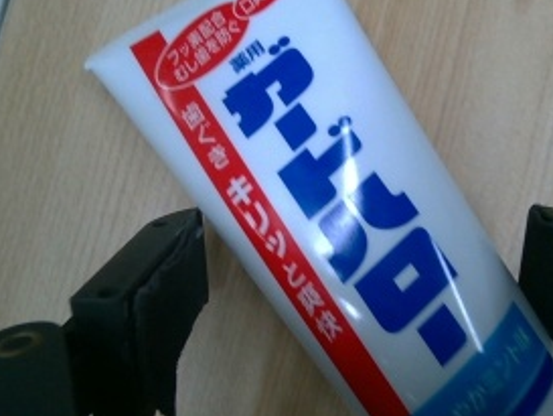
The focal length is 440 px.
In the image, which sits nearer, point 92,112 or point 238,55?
point 238,55

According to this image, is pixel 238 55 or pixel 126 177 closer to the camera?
pixel 238 55

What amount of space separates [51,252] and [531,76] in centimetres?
12.9

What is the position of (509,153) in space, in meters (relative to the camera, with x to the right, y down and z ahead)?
(0.060, -0.014, 0.108)

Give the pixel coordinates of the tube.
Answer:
[343,232]

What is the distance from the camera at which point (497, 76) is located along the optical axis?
0.355 feet

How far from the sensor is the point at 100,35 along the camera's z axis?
0.12 m

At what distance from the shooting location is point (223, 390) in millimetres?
110

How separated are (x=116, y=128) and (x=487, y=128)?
0.09 m

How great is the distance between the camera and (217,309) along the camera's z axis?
0.365ft

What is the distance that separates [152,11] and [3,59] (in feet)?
0.13

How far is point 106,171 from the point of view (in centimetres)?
11.3

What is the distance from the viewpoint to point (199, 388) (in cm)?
11.0

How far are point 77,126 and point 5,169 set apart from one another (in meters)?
0.02

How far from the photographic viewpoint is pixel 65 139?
114 mm

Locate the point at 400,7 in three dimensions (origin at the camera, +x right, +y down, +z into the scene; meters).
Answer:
(0.032, -0.052, 0.110)

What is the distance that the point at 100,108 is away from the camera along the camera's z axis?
4.49 inches

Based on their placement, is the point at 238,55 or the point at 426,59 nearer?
the point at 238,55
